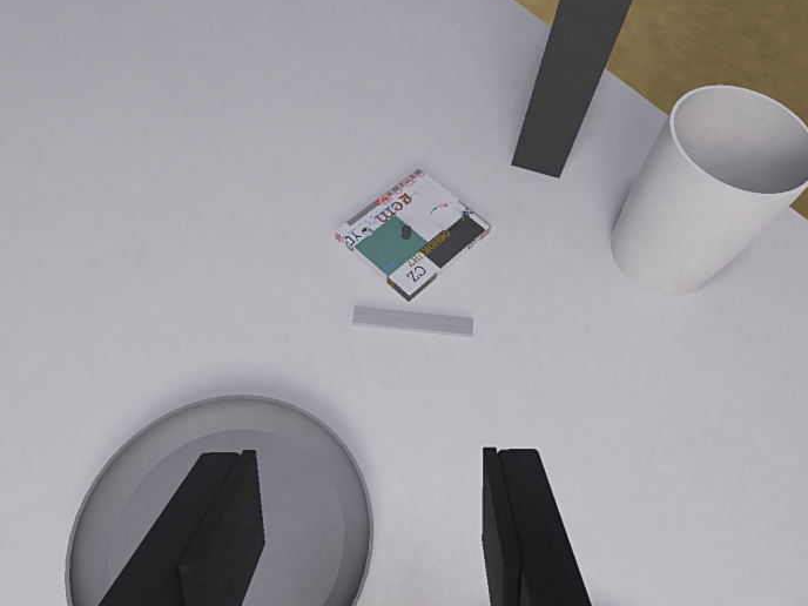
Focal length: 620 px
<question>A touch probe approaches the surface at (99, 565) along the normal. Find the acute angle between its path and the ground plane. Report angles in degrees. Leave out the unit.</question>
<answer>63</answer>
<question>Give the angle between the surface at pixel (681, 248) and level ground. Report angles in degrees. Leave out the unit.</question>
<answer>87</answer>
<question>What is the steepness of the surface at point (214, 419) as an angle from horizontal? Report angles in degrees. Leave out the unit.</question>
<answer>32</answer>
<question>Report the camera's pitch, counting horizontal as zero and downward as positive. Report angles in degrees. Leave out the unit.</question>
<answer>60</answer>
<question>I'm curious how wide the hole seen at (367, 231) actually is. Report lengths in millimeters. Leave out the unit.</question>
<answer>7</answer>
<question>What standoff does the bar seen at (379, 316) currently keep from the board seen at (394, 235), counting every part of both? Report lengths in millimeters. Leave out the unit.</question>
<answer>9</answer>
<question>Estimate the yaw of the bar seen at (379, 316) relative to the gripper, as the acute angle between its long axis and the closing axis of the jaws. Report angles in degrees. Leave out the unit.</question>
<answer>5</answer>
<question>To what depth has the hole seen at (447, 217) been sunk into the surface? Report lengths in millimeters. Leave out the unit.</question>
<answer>3</answer>
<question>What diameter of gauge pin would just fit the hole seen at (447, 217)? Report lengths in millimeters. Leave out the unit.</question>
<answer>22</answer>
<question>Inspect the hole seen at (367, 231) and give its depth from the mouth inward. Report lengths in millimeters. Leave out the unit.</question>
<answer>4</answer>
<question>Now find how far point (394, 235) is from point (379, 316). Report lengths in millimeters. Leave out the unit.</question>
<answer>57</answer>
